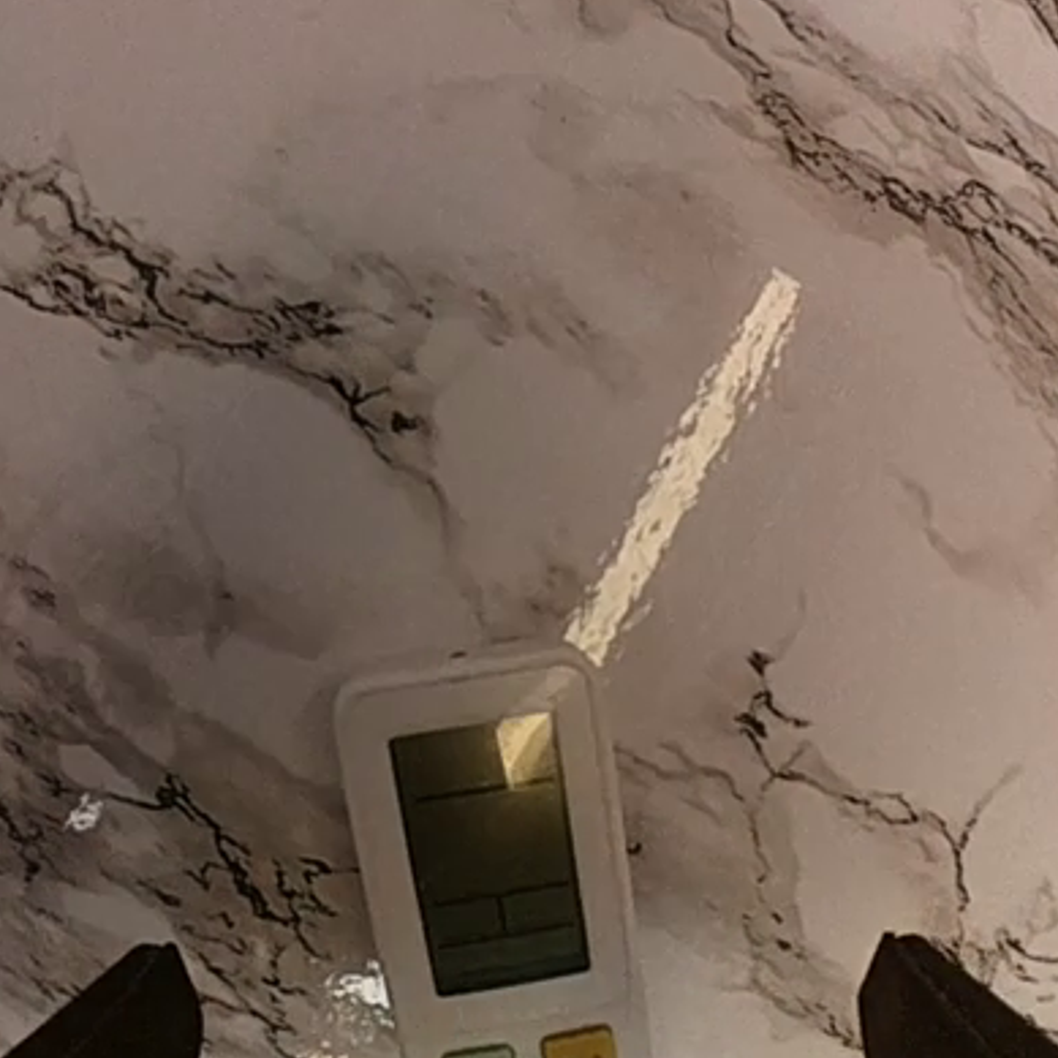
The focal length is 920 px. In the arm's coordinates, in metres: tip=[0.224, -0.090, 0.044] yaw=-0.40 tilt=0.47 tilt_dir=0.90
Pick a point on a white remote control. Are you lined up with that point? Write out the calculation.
White remote control: at (477, 757)
Where the gripper would land: (507, 926)
Gap right in the picture: about -0.003 m
Gap up in the picture: about 0.024 m
Picture right, in the arm's axes = (cos(yaw), sin(yaw)) = (cos(-0.40), sin(-0.40)) = (0.921, -0.389)
Picture up, in the arm's axes = (-sin(yaw), cos(yaw)) = (0.389, 0.921)
Move = gap right * picture right + gap up * picture up = -0.003 * (0.921, -0.389) + 0.024 * (0.389, 0.921) = (0.007, 0.023) m
Target = tip + move = (0.224, -0.090) + (0.007, 0.023) = (0.231, -0.067) m
Length of the move = sqrt(0.007^2 + 0.023^2) = 0.024 m
Lined up (within 0.02 m)? 0.024 >= 0.02, so no
